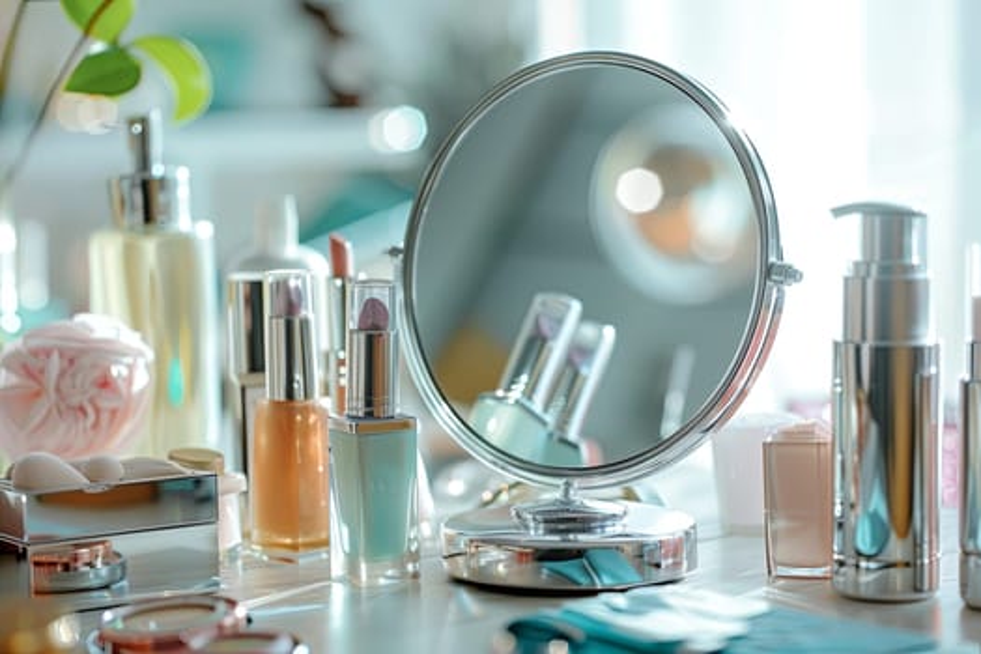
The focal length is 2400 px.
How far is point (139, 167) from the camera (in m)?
1.07
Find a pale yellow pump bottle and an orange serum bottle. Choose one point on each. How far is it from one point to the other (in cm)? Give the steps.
Pale yellow pump bottle: pixel (163, 292), depth ≈ 107.4 cm
Orange serum bottle: pixel (288, 428), depth ≈ 98.1 cm
Offset across the image ≈ 8.6 cm
Depth offset = 107.4 - 98.1 = 9.3 cm
Straight-line distance = √(offset across the image² + depth offset²) = √(8.6² + 9.3²) = 12.7 cm
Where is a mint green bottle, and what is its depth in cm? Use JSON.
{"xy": [374, 453], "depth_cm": 93.3}
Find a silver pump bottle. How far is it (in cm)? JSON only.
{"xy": [888, 415], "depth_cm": 88.4}
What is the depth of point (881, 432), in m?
0.89
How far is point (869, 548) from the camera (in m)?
0.89
